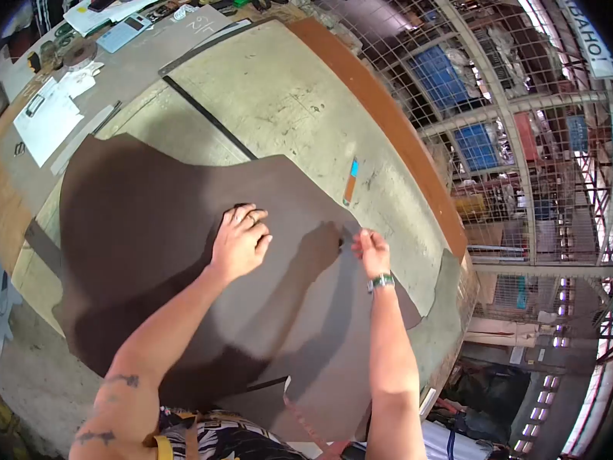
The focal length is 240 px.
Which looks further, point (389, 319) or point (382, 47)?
point (382, 47)

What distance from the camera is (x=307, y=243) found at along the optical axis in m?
0.557

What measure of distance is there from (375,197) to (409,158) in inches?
13.85

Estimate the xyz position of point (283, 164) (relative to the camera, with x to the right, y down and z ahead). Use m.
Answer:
(-0.053, -0.154, 0.536)

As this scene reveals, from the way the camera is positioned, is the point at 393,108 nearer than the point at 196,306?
No

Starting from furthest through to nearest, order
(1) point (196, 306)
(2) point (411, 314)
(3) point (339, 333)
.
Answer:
(2) point (411, 314)
(3) point (339, 333)
(1) point (196, 306)

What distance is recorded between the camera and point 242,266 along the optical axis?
0.419 metres

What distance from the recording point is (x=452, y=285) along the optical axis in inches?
42.27

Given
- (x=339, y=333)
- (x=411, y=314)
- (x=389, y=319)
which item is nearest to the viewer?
(x=389, y=319)

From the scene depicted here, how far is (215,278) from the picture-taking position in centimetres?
39.6

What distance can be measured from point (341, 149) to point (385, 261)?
0.350m

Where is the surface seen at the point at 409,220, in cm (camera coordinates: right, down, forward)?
(38.3, -3.8, 81.5)

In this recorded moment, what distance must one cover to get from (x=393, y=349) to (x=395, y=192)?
0.561m

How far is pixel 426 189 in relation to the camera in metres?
0.966

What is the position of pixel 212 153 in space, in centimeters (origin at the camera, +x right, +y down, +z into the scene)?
(-19.2, -15.9, 44.2)

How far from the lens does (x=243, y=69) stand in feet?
1.596

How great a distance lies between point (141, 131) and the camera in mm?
356

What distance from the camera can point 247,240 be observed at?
415 mm

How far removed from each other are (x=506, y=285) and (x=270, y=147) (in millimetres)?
1994

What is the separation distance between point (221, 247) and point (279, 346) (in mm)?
276

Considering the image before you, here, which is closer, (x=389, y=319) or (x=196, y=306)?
(x=196, y=306)

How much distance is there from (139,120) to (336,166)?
508 millimetres

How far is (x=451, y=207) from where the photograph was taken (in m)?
1.111
